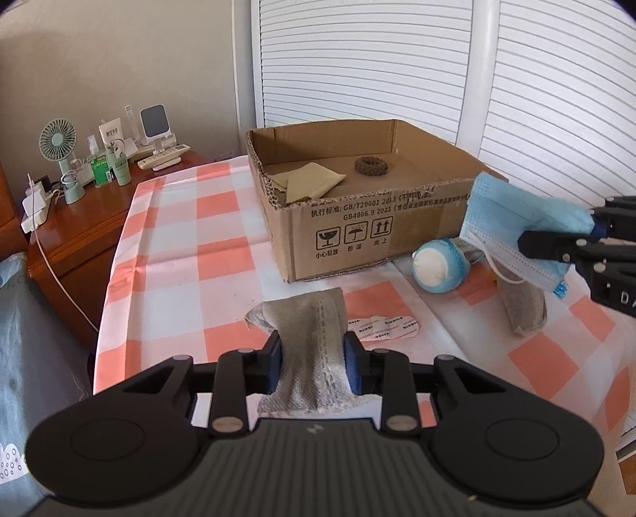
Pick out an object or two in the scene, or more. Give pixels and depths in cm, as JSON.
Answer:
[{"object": "grey sock", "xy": [308, 338], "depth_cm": 14.5}, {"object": "wooden nightstand", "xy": [80, 227], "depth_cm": 44.1}, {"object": "brown scrunchie", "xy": [372, 165], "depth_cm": 38.4}, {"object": "checked tablecloth", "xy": [191, 247], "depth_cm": 29.8}, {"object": "box", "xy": [358, 223], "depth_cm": 23.3}, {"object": "blue-and-white soft ball", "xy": [437, 267], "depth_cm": 22.6}]

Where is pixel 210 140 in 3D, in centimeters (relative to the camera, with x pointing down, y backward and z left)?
(-45.0, -94.0, 36.9)

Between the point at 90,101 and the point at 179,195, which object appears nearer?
the point at 179,195

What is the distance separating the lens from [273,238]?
0.833 feet

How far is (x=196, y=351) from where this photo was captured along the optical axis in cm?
20.8

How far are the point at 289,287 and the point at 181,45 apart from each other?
2.978 feet

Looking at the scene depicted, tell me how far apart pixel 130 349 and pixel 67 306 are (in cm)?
42.9

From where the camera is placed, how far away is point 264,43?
2.484 ft

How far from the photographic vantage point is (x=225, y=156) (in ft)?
3.354

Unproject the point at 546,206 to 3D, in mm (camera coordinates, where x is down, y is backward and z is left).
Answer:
(-37, -135, -141)

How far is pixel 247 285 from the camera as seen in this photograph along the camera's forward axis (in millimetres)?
259

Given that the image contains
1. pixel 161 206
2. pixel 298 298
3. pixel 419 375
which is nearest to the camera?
pixel 419 375

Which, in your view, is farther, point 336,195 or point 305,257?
point 336,195

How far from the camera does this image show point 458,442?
0.050 m

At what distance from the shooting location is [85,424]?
47mm

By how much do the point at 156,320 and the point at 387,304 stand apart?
0.197 metres

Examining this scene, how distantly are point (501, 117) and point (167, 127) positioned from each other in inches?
28.33

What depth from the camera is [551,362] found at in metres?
0.181
